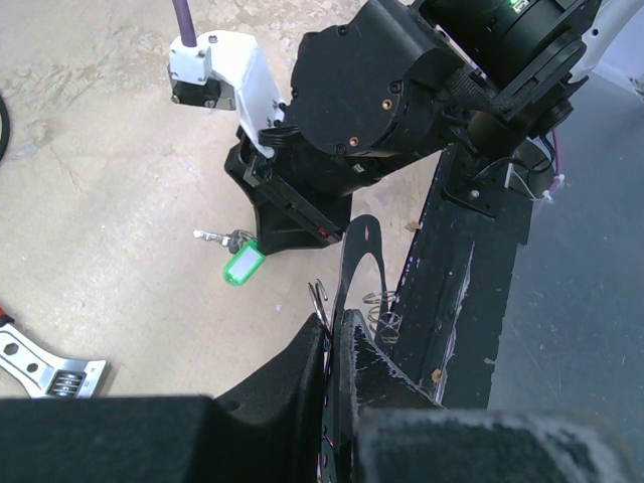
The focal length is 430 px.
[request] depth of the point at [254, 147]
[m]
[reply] 0.278 m
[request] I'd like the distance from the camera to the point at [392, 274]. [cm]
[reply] 42.6 cm
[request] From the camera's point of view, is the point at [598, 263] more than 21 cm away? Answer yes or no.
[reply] yes
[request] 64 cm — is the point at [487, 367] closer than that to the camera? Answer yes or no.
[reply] yes
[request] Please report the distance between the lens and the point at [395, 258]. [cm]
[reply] 43.5 cm
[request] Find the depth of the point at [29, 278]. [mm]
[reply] 358 mm
